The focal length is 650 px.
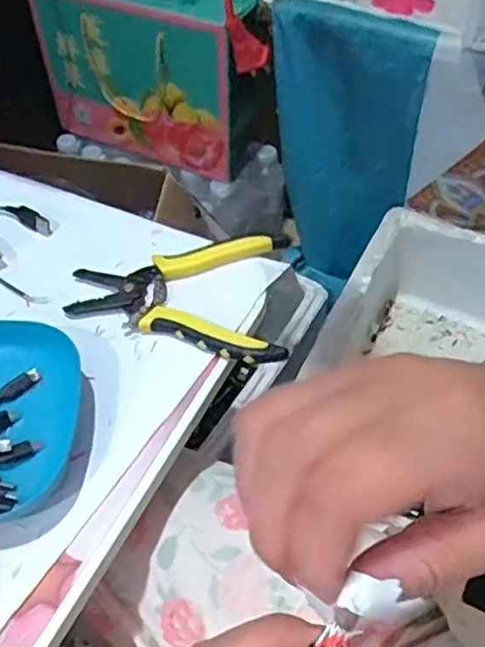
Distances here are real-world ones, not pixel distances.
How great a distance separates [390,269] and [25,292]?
1.874ft

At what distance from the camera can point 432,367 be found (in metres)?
0.196

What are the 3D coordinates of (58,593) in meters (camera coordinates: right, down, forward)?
(-0.099, 0.146, 0.340)

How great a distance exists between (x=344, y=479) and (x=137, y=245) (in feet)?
1.228

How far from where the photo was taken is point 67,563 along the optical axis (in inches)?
13.80

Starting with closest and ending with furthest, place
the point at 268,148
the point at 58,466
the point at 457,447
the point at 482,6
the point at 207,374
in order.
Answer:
the point at 457,447, the point at 58,466, the point at 207,374, the point at 482,6, the point at 268,148

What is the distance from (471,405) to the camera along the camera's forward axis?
0.589 feet

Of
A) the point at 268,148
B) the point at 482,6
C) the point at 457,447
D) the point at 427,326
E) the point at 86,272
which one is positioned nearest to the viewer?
the point at 457,447

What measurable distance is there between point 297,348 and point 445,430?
63.3 cm

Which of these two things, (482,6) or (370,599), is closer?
(370,599)

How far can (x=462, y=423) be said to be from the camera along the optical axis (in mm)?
176

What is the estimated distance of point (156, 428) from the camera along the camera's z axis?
41.5 centimetres

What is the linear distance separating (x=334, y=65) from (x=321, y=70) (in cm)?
1.7

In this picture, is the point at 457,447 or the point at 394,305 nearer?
the point at 457,447

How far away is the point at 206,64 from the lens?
0.884 m

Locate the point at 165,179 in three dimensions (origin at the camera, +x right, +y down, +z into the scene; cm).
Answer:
(-8.4, -15.5, 71.5)

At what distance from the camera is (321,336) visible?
2.387 feet

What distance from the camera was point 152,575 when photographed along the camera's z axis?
405mm

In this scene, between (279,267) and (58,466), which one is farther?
(279,267)

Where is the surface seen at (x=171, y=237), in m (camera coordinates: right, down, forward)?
(-0.056, -0.067, 0.515)

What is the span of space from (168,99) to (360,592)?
2.914 feet

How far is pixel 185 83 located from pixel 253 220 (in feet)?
0.970

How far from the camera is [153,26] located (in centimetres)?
89.5
